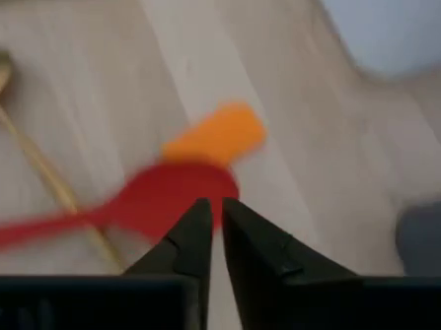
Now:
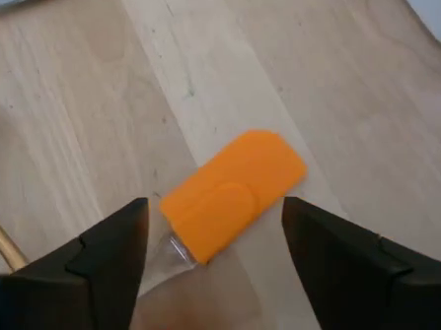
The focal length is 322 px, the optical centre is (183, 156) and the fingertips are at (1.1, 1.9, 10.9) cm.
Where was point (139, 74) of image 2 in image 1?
[151, 55]
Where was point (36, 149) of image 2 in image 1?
[65, 100]
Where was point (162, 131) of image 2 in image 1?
[165, 96]
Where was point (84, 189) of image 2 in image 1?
[102, 133]
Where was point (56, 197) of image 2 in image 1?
[79, 136]
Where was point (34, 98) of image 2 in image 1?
[64, 62]
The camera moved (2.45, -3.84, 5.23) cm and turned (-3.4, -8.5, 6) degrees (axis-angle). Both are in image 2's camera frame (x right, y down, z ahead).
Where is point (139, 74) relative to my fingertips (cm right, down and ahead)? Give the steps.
In image 1: (151, 55)
Lens distortion: small
With the camera's turn undone = (151, 55) rotated by (3.4, 8.5, -6) degrees = (187, 36)
Parallax in x = 187 - 139 = 48 px
Pixels from centre = 187 - 183 = 4 px
Depth = (focal length * move right - pixels from centre * move ahead) / parallax = (322 * 2.45 - 4 * 5.23) / 48 = (788.9 - 20.92) / 48 = 767.98 / 48 = 16.0 cm
Right of the camera = (x - centre x) * depth / focal length = (139 - 183) * 16.0 / 322 = -2.2 cm
Down from the camera = (y - centre y) * depth / focal length = (74 - 156) * 16.0 / 322 = -4.1 cm
Offset = (right, down, depth) - fingertips = (-2.2, -4.1, 16.0) - (1.1, 1.9, 10.9) = (-3.3, -6.0, 5.1) cm
Between the fingers? no
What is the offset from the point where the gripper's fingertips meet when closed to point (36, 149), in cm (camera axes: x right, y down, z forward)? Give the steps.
In image 1: (65, 100)
Lens distortion: small
With the camera's turn undone = (65, 100) rotated by (3.4, 8.5, -6) degrees = (110, 93)
Parallax in x = 110 - 36 = 74 px
Pixels from centre = 110 - 183 = -73 px
Depth = (focal length * move right - pixels from centre * move ahead) / parallax = (322 * 2.45 - (-73) * 5.23) / 74 = (788.9 - (-381.79)) / 74 = 1170.69 / 74 = 15.8 cm
Right of the camera = (x - centre x) * depth / focal length = (36 - 183) * 15.8 / 322 = -7.2 cm
Down from the camera = (y - centre y) * depth / focal length = (149 - 156) * 15.8 / 322 = -0.3 cm
Offset = (right, down, depth) - fingertips = (-7.2, -0.3, 15.8) - (1.1, 1.9, 10.9) = (-8.3, -2.2, 4.9) cm
Between the fingers? no
